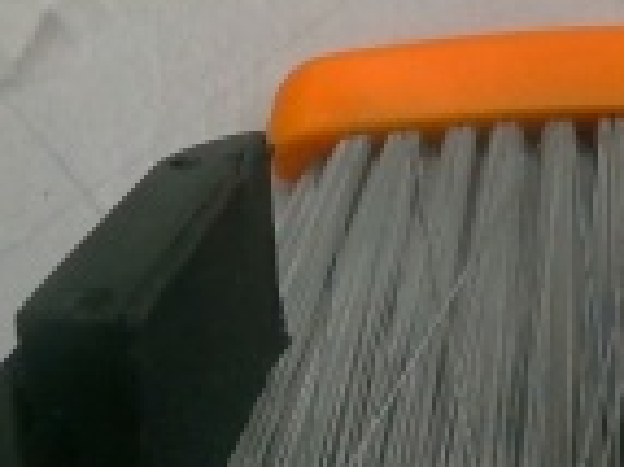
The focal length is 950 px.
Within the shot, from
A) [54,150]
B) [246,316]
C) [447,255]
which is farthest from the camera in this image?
[54,150]

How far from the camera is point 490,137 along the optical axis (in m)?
0.142

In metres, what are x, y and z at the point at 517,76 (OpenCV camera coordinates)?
(0.031, -0.024, 0.140)

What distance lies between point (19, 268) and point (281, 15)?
0.060 m

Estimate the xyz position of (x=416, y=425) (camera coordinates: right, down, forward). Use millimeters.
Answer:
(13, 22, 113)

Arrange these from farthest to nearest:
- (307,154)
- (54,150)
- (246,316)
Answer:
(54,150)
(307,154)
(246,316)

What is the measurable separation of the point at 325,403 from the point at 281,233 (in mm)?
29

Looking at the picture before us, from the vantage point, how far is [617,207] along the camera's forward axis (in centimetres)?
13.2

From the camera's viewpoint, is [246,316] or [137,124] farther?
[137,124]

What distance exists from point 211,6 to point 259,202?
8.8cm

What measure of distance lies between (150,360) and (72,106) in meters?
0.108

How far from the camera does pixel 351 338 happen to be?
4.67 inches

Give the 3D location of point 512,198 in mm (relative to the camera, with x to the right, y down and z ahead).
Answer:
(30, -5, 137)

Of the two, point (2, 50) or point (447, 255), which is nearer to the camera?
point (447, 255)

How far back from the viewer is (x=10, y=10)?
17.8 cm

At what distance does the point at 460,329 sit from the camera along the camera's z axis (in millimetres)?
117

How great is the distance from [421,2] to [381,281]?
0.069m

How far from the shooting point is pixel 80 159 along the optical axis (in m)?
0.168

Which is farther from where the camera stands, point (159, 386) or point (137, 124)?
point (137, 124)

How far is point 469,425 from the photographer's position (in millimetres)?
112

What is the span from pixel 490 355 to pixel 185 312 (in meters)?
0.048

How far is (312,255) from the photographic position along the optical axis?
0.127 m

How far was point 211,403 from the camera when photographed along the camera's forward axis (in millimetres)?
85
